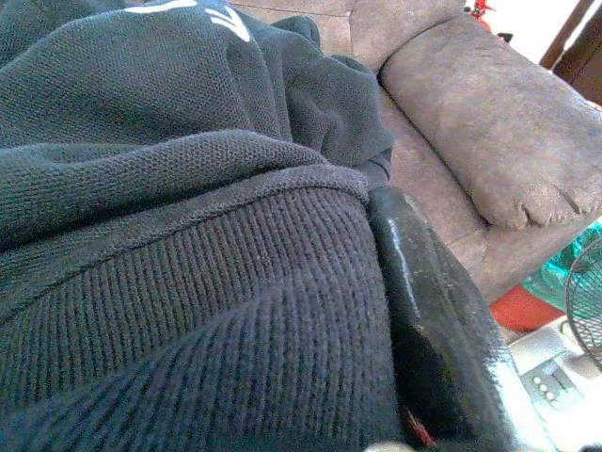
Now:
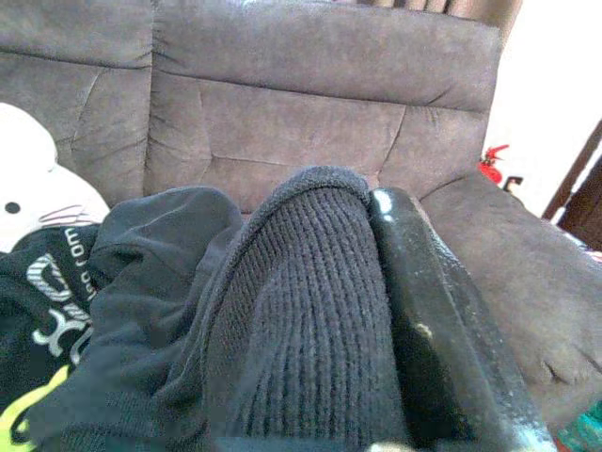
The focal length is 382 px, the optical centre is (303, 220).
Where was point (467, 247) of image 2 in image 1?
[449, 95]
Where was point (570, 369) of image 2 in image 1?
[546, 211]
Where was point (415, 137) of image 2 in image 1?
out of view
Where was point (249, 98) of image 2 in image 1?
out of view
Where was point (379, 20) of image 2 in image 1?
out of view
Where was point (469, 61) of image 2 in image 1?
out of view
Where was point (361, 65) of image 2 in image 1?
out of view
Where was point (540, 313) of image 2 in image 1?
[523, 156]
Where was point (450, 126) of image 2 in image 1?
out of view
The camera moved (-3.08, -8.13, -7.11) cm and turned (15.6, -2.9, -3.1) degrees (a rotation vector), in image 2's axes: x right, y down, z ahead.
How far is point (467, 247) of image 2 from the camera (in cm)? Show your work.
Same point in image 1: (449, 95)
Lens distortion: small
Corrected for the turn = (449, 95) rotated by (-15.6, 2.9, 3.1) degrees = (468, 210)
Parallax in y = 210 - 247 = -37 px
Pixels from centre = 210 - 220 = -10 px
Depth = (focal length * move down - pixels from centre * move ahead) / parallax = (382 * (-8.13) - (-10) * (-7.11)) / (-37) = (-3105.66 - 71.1) / (-37) = -3176.76 / (-37) = 85.9 cm
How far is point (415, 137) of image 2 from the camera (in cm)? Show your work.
Same point in image 1: out of view, so can't triangulate
Estimated depth ~ 97.5 cm
